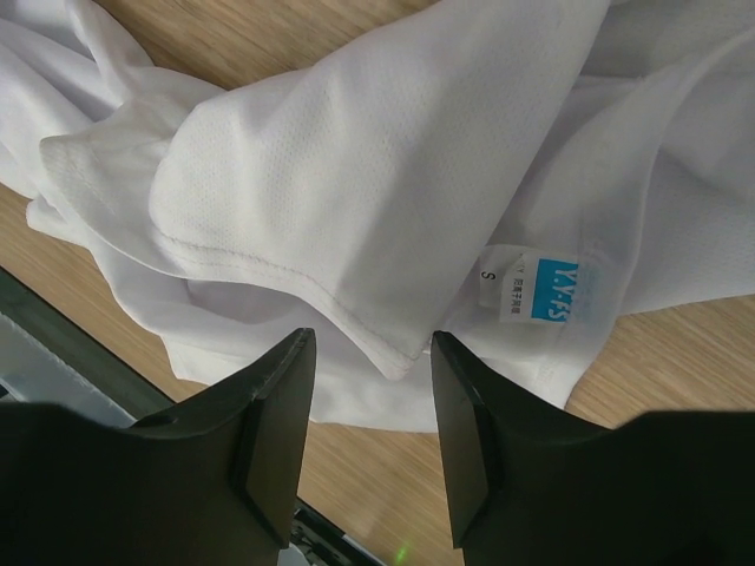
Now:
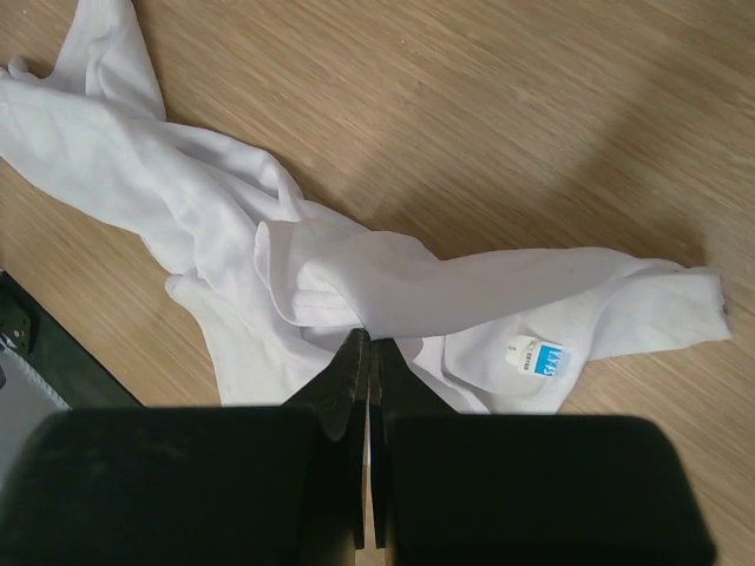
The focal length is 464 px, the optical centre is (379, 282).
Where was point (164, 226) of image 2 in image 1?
out of view
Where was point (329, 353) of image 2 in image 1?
[219, 312]
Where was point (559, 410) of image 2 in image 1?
[580, 381]
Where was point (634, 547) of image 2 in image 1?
on the gripper
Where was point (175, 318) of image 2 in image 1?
[80, 248]
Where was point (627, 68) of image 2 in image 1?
out of view
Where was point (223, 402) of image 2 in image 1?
[164, 342]
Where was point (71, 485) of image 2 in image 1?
on the gripper
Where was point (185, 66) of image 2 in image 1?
out of view
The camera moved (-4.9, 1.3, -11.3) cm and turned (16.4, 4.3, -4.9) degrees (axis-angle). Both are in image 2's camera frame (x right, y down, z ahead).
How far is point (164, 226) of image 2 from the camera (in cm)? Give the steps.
Same point in image 1: out of view, so can't triangulate
Depth by eye: about 32.7 cm
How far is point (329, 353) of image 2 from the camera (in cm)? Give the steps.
Same point in image 1: (219, 312)
Lens distortion: small
With the camera's turn undone = (219, 312) rotated by (-16.4, -4.3, 4.9) degrees = (160, 438)
Parallax in x = 160 - 329 = -169 px
Pixels from centre = 160 - 379 = -219 px
Depth = (focal length * move right - pixels from centre * move ahead) / parallax = (464 * (-4.9) - (-219) * (-11.3)) / (-169) = (-2273.6 - 2474.7) / (-169) = -4748.3 / (-169) = 28.1 cm
